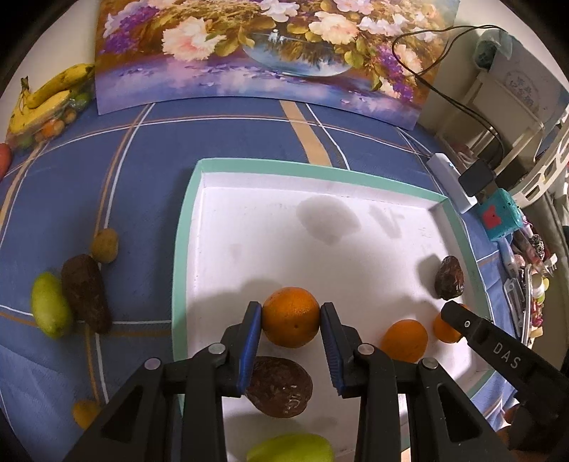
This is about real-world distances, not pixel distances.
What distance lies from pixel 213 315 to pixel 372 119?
39.8cm

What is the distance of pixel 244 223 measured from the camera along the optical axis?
0.530 ft

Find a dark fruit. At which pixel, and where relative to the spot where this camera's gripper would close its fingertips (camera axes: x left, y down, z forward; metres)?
(279,387), offset (0.004, 0.034, -0.037)

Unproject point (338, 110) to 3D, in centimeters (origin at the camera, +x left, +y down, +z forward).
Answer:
(-8.4, -23.4, 30.5)

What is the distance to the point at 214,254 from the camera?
0.477 ft

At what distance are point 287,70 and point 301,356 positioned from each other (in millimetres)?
344

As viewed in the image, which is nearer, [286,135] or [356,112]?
[286,135]

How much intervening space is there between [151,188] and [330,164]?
174mm

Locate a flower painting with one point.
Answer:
[263, 53]

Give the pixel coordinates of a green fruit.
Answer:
[290, 447]

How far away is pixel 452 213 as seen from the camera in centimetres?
21.7

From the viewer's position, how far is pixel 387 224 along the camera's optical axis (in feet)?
0.67

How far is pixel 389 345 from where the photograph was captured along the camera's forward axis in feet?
0.42

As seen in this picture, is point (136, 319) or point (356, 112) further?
point (356, 112)

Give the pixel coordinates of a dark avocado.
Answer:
[85, 293]

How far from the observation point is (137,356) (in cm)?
10.3

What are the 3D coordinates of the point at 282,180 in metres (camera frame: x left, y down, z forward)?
(0.004, -0.058, 0.175)

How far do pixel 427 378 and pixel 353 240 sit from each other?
138 millimetres

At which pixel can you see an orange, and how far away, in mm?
(291, 316), 108 mm

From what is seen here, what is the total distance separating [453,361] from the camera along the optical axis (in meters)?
0.15

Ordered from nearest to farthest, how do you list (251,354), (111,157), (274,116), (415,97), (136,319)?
(251,354)
(136,319)
(111,157)
(274,116)
(415,97)

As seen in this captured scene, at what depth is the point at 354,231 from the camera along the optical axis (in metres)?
0.19
